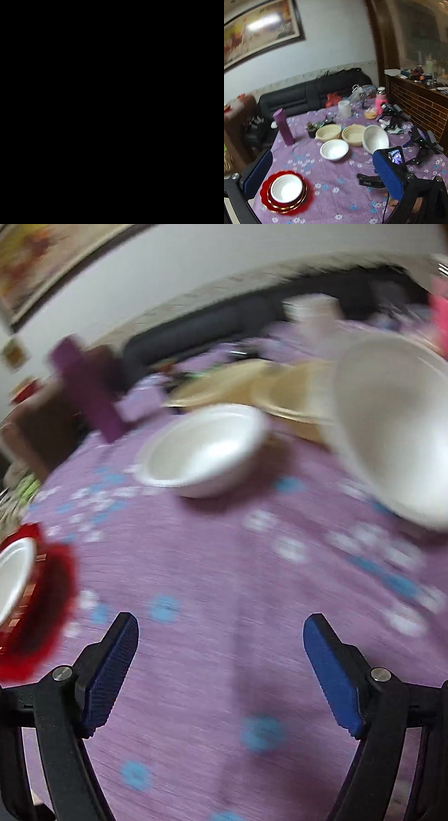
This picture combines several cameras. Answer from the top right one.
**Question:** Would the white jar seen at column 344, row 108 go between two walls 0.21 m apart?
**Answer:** Yes

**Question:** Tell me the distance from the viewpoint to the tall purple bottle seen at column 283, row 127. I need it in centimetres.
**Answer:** About 63.6 cm.

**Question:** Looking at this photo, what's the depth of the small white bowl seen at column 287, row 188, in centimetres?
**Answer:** The camera is 39.6 cm from the small white bowl seen at column 287, row 188.

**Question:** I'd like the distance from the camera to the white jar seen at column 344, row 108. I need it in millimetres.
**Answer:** About 791 mm.

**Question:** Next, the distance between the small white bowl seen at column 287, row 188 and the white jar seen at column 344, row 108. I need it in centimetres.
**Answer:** 59.3 cm

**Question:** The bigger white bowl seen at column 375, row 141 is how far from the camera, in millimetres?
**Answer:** It's roughly 537 mm from the lens.

